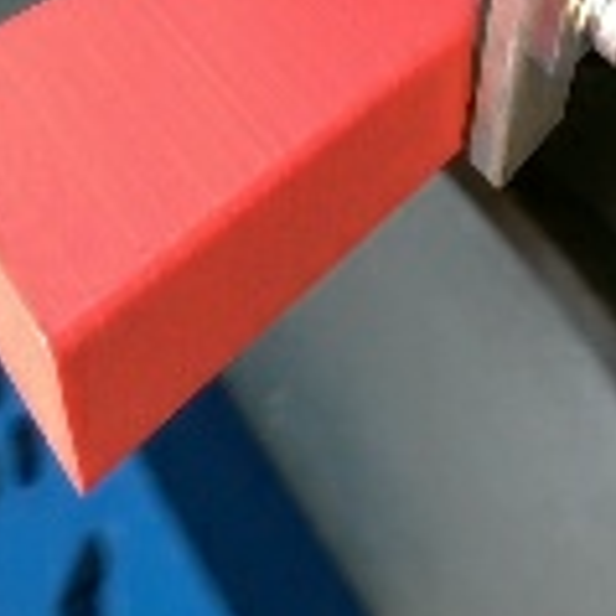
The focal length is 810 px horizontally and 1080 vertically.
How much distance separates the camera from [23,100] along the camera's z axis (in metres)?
0.110

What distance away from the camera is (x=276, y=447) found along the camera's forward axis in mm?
280

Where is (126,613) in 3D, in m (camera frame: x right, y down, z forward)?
(-0.053, 0.067, 0.252)

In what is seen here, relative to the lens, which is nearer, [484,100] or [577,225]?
[484,100]

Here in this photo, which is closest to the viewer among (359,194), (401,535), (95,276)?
(95,276)

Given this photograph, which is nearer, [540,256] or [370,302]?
[540,256]

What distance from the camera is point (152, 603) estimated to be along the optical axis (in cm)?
24.5

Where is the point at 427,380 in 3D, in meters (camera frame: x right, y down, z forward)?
(0.036, 0.016, 0.244)

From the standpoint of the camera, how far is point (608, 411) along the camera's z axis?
21.2cm

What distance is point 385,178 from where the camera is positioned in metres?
0.128

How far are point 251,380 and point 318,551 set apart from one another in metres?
0.050

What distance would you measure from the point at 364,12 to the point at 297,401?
0.162m

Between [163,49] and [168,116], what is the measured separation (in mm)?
11

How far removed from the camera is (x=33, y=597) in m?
0.279

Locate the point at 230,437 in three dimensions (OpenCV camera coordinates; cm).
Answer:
(-2.5, 3.2, 27.8)

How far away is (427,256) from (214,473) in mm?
84

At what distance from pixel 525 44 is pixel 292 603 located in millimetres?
163

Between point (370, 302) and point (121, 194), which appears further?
point (370, 302)

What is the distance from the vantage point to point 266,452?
28.3cm

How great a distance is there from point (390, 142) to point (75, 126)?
0.046m

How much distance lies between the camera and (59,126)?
4.27 inches

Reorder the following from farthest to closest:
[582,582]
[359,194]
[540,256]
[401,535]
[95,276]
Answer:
[401,535]
[582,582]
[540,256]
[359,194]
[95,276]

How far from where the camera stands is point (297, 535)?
265 mm
